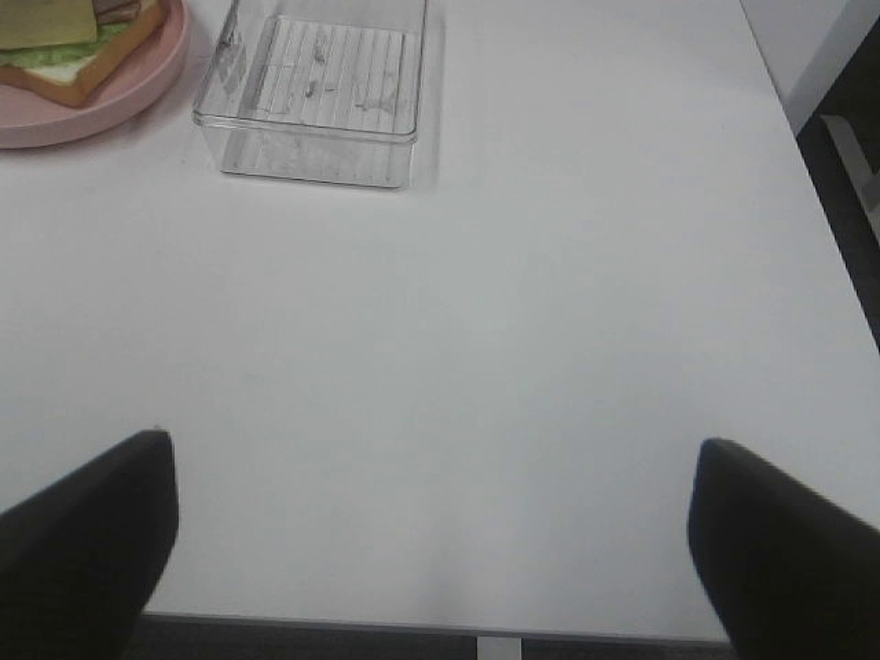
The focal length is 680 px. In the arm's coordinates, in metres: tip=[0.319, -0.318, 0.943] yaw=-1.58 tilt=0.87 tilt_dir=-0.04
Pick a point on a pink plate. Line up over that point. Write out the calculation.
Pink plate: pixel (32, 120)
Going straight down, the gripper lands at: (406, 606)
Offset right in the image ≈ -0.245 m
Offset up in the image ≈ 0.288 m
Image right, in the arm's axes = (cos(yaw), sin(yaw)) = (cos(-1.58), sin(-1.58)) = (-0.009, -1.000)
Image up, in the arm's axes = (-sin(yaw), cos(yaw)) = (1.000, -0.009)
Move = offset right × image right + offset up × image up = -0.245 × (-0.009, -1.000) + 0.288 × (1.000, -0.009) = (0.290, 0.242) m
New position = tip + move = (0.319, -0.318) + (0.290, 0.242) = (0.609, -0.076) m
Length of the move = √(0.290² + 0.242²) = 0.378 m
Already lined up (within 0.02 m)? 0.378 ≥ 0.02, so no
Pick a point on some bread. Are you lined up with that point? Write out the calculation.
Bread: pixel (65, 83)
Going straight down, the gripper lands at: (406, 606)
Offset right in the image ≈ -0.221 m
Offset up in the image ≈ 0.303 m
Image right, in the arm's axes = (cos(yaw), sin(yaw)) = (cos(-1.58), sin(-1.58)) = (-0.009, -1.000)
Image up, in the arm's axes = (-sin(yaw), cos(yaw)) = (1.000, -0.009)
Move = offset right × image right + offset up × image up = -0.221 × (-0.009, -1.000) + 0.303 × (1.000, -0.009) = (0.305, 0.218) m
New position = tip + move = (0.319, -0.318) + (0.305, 0.218) = (0.624, -0.100) m
Length of the move = √(0.305² + 0.218²) = 0.375 m
Lined up (within 0.02 m)? 0.375 ≥ 0.02, so no
